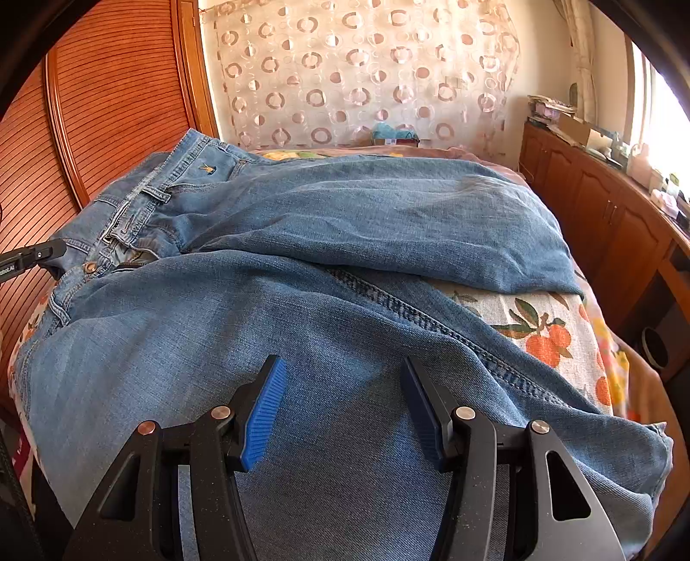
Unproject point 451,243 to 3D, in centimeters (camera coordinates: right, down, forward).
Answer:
(6.8, -3.4, 16.3)

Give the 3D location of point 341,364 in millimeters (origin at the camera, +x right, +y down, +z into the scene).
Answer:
(-2, 32, 125)

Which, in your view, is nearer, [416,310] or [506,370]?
[506,370]

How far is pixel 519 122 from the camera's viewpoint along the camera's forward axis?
4.462 feet

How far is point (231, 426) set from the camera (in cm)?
7.2

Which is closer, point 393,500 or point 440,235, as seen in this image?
point 393,500

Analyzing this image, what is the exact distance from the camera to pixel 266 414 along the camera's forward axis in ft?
0.284

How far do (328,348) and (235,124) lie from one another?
234.3 centimetres

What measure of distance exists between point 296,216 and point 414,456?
167mm

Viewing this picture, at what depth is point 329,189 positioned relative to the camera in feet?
0.716

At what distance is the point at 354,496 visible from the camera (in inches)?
3.44

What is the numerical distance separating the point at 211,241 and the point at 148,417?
14.6cm

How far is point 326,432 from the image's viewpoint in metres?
0.106

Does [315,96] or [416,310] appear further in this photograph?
[315,96]

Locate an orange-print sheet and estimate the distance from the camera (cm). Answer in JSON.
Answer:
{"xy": [539, 328], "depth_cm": 13.9}

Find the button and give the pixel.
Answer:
(89, 268)

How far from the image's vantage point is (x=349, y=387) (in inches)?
4.65

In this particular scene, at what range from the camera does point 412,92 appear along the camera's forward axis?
4.727 feet

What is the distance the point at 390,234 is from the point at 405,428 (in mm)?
121
